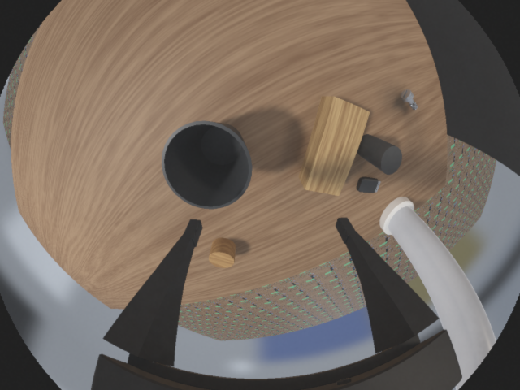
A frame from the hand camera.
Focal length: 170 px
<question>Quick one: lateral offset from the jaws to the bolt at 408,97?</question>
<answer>213 millimeters to the right</answer>
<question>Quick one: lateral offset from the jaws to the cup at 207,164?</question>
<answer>76 millimeters to the left</answer>
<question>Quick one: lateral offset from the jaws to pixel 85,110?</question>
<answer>315 millimeters to the left</answer>
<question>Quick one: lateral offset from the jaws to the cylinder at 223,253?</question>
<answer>69 millimeters to the left</answer>
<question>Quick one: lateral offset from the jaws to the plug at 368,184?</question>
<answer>171 millimeters to the right</answer>
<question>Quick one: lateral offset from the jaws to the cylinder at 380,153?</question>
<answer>139 millimeters to the right</answer>
